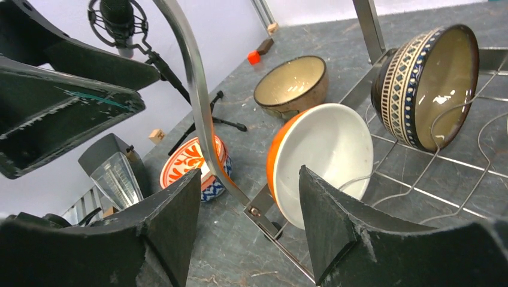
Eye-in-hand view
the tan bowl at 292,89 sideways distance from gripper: 7.4 cm to the right
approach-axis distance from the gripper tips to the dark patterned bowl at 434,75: 11.6 cm
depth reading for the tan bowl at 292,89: 48.0 cm
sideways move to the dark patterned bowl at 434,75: 16.8 cm to the right
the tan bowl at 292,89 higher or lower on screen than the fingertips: higher
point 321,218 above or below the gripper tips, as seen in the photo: below
